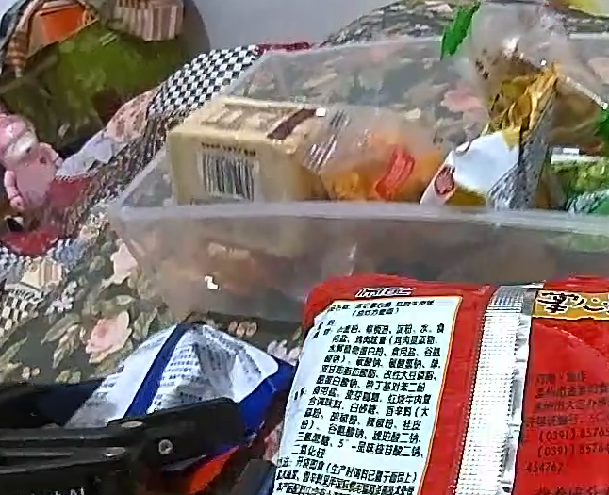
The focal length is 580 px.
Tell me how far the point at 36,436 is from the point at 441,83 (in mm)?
272

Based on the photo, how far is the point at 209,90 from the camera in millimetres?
1026

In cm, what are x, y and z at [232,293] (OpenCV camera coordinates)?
(-3.5, 2.1, 27.8)

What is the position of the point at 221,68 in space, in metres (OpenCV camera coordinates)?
(-0.162, -0.328, 1.034)

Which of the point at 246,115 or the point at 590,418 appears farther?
the point at 246,115

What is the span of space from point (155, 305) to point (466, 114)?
21.5 centimetres

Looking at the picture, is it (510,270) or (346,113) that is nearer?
(510,270)

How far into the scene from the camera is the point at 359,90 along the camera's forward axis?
349 mm

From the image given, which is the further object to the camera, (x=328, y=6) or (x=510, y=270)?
(x=328, y=6)

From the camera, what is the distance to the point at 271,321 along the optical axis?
0.281 meters

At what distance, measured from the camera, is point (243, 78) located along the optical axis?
1.128ft

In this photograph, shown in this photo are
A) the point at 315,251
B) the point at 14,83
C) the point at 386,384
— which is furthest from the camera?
the point at 14,83

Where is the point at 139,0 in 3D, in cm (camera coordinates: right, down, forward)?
(-49.1, -70.2, 151.4)

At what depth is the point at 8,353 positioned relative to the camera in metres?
0.423

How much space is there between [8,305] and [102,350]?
20.14 inches

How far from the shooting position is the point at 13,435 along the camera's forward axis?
152 mm

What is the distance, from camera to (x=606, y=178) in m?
0.205

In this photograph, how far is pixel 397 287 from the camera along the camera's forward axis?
136 millimetres

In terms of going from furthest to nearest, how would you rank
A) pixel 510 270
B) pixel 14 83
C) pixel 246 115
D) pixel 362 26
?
pixel 14 83 > pixel 362 26 > pixel 246 115 > pixel 510 270

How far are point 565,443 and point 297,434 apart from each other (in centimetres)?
5.2

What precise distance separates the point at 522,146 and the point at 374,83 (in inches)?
6.45

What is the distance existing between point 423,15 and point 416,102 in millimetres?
332

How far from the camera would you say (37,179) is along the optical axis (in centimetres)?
106.5
